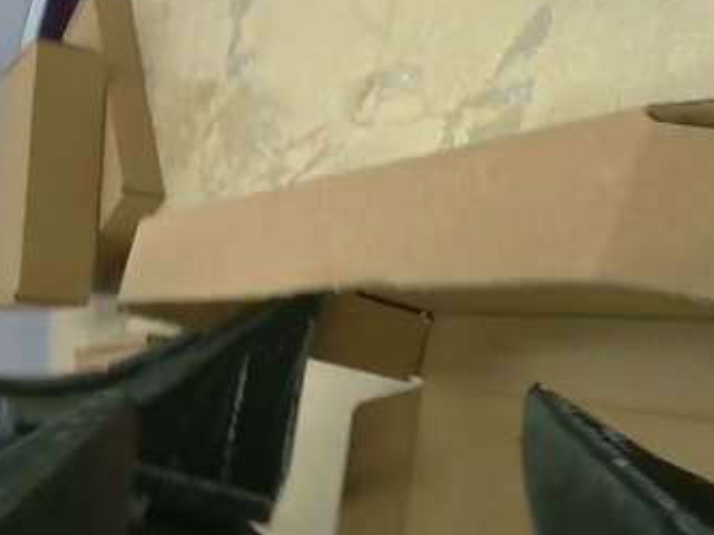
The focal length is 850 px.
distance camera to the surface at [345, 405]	39.4 centimetres
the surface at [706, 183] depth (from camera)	12.8 centimetres
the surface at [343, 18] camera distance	42.8 centimetres
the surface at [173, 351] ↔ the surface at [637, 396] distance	15.6 centimetres
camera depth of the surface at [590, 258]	13.6 centimetres
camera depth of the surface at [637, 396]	27.1 centimetres
